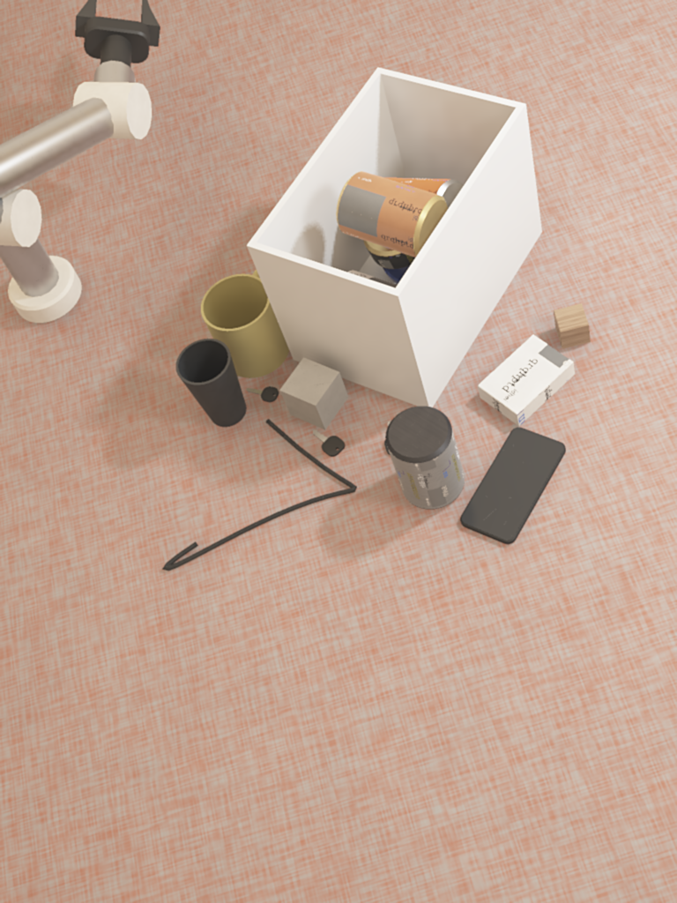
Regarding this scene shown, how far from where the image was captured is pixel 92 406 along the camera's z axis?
1694mm

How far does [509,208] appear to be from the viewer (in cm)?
157.4

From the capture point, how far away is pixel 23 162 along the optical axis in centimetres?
161.9

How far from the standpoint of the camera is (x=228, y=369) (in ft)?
5.08

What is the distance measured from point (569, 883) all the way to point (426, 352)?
0.60 meters

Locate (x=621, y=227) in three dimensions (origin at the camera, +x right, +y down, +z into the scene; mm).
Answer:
(359, -283, 1665)

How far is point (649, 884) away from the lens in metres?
1.24

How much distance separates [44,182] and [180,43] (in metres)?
0.32

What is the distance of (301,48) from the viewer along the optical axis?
6.503 feet

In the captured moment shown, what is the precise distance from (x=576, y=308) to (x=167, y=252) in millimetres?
583

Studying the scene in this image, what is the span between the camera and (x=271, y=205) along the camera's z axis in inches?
71.64

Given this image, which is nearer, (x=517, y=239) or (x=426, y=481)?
(x=426, y=481)

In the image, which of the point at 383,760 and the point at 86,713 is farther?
the point at 86,713

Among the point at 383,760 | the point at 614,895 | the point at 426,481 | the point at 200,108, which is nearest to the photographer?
the point at 614,895

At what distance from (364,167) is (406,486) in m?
0.43

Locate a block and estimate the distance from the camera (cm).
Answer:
(571, 325), 155.8 cm

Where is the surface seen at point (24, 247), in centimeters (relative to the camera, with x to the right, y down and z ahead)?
(-40.7, -26.4, 170.0)

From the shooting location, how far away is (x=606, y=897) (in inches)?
48.80
